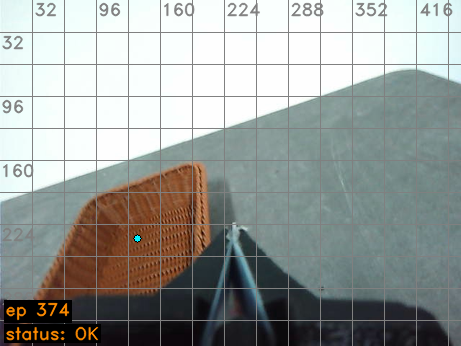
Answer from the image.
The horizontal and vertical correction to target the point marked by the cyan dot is 14.2cm to the left and 18.7cm down.
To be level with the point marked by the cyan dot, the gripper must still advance 28.9cm.
